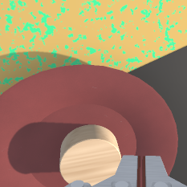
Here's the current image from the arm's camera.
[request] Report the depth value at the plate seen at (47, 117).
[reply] about 0.223 m
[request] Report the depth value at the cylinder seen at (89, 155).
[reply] about 0.214 m
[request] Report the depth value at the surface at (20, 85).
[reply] about 0.197 m
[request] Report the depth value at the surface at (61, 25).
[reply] about 0.197 m
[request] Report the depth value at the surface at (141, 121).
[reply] about 0.228 m
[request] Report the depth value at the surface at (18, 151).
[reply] about 0.231 m
